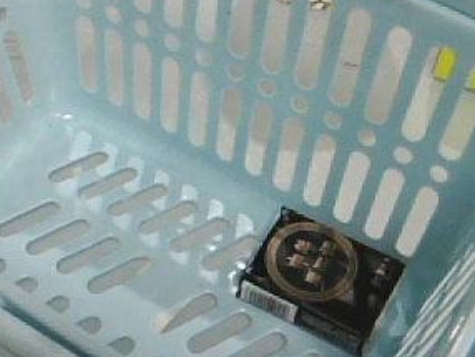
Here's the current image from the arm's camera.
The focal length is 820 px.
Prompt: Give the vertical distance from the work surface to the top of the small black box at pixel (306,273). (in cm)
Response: 3.4 cm

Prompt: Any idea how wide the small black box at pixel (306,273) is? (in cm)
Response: 7.0 cm

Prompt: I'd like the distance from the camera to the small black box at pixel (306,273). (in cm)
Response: 42.5 cm

